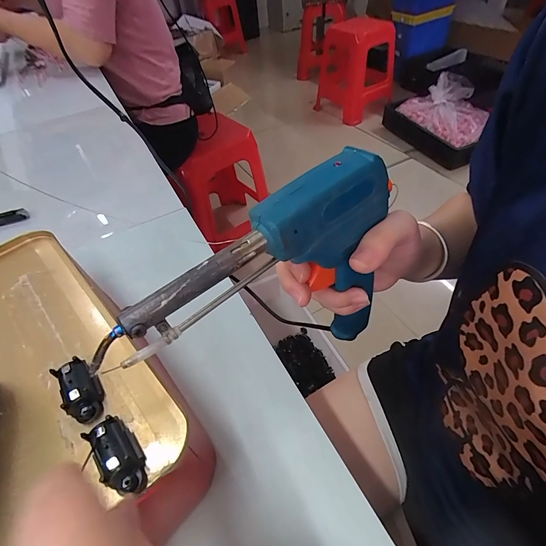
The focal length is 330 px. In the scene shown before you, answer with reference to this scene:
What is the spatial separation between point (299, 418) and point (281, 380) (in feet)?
0.095

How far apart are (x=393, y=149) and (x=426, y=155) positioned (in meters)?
0.190

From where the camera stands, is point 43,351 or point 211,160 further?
point 211,160

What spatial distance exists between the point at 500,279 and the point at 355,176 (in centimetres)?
12.5

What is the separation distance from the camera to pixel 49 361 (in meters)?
0.200

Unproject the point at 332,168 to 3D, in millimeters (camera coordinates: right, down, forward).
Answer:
(33, -58, 185)

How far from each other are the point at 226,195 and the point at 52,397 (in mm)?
1487

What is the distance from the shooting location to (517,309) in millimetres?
207

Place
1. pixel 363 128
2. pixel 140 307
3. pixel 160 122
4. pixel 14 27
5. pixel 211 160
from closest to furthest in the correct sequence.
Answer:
pixel 140 307
pixel 14 27
pixel 160 122
pixel 211 160
pixel 363 128

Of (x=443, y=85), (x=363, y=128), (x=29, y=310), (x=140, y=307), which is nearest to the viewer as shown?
(x=140, y=307)

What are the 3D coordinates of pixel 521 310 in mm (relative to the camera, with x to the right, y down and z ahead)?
(152, 23, 205)

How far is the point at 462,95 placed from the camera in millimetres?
1725

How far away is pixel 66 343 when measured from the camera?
20.7cm

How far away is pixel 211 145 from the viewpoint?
1043mm

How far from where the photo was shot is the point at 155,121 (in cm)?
90.9

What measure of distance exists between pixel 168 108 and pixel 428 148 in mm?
1330

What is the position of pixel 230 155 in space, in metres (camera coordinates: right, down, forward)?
(-0.139, -0.384, 1.091)

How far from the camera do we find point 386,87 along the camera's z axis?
1978 mm

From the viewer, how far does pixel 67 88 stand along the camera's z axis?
693 millimetres

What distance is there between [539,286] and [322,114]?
90.92 inches

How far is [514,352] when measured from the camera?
0.699 feet

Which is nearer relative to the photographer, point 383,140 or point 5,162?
point 5,162
